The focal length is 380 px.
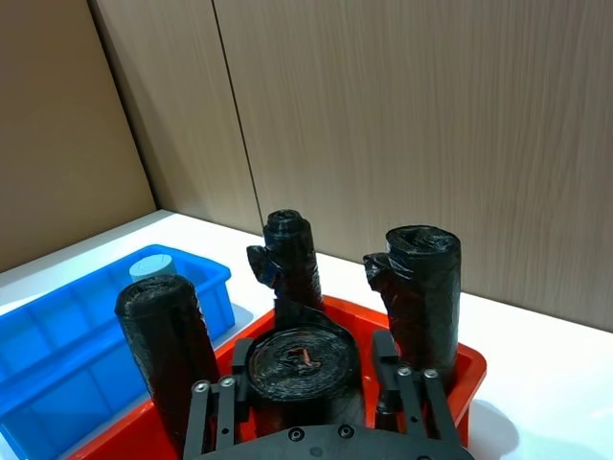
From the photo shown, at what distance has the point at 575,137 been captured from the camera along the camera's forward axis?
1.025 ft

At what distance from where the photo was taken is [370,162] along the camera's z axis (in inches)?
18.30

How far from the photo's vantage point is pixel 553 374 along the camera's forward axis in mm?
323

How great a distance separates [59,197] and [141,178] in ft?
0.582

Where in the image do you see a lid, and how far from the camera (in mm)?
[154,264], 442 mm

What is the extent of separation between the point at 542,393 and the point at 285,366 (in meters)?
0.274

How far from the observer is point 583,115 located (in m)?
0.303

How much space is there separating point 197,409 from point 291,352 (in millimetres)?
39

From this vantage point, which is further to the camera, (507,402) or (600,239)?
(600,239)

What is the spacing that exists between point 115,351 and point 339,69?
1.248 ft

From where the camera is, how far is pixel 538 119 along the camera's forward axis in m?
0.325

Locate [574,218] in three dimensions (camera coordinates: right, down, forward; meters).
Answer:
(0.243, -0.011, 0.337)

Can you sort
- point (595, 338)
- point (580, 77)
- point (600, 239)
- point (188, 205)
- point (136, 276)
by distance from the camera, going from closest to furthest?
1. point (580, 77)
2. point (600, 239)
3. point (595, 338)
4. point (136, 276)
5. point (188, 205)

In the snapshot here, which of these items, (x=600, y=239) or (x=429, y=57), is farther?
(x=429, y=57)

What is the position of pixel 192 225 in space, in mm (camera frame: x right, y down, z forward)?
(-236, -10, 796)

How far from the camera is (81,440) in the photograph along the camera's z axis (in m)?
0.331

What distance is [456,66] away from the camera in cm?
35.3

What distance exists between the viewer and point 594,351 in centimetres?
33.9
